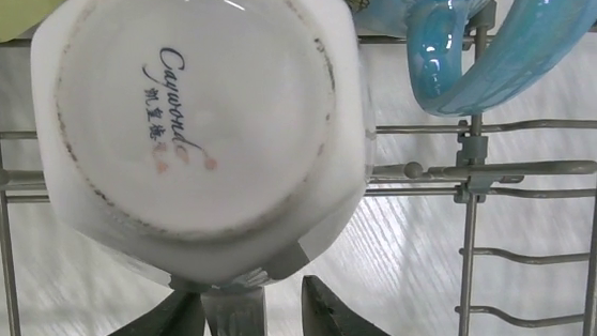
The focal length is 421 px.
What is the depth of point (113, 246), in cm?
7.5
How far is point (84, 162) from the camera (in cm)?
7.1
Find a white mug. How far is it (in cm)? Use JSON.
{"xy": [200, 107], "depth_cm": 7.0}
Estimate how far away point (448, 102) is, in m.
0.126
